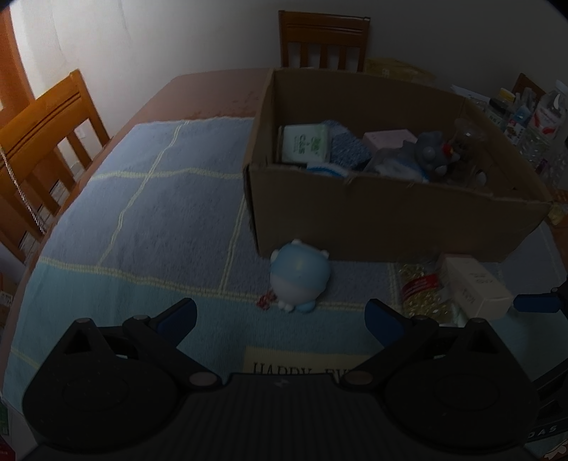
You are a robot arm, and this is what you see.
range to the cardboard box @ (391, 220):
18.1 centimeters
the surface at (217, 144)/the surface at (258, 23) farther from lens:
the surface at (258, 23)
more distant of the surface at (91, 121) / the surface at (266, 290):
the surface at (91, 121)
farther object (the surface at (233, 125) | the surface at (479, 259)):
the surface at (233, 125)
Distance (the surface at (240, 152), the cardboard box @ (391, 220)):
23.3 centimeters
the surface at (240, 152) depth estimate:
34.1 centimeters
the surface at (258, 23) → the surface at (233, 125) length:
89.8 centimeters
